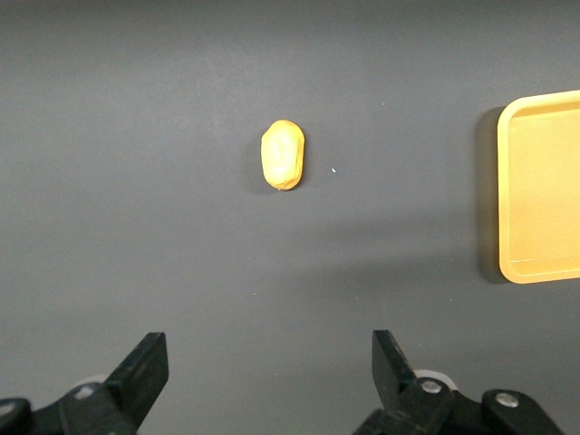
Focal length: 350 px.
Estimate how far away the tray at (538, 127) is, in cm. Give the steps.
Physical span: about 26.6 cm
Edges: (538, 96), (538, 281)
Apparent span = 281 - 96 = 185 px
Depth = focal length * physical span / apparent span = 350 * 26.6 / 185 = 50.3 cm
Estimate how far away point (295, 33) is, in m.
0.478
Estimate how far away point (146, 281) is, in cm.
55.2
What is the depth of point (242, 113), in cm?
50.0
